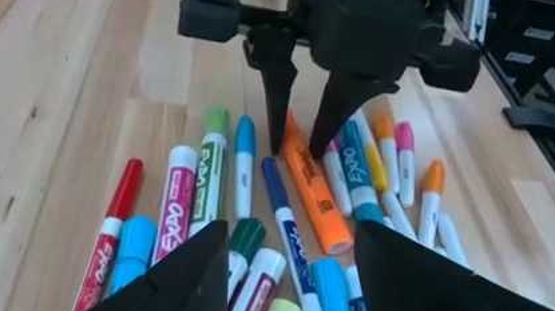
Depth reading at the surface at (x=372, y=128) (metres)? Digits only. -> 0.361
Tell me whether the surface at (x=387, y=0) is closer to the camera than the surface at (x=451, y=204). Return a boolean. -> True
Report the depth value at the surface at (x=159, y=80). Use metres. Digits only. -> 0.340
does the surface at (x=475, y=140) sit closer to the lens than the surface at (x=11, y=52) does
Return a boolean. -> False
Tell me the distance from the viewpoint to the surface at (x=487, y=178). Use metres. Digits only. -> 0.358
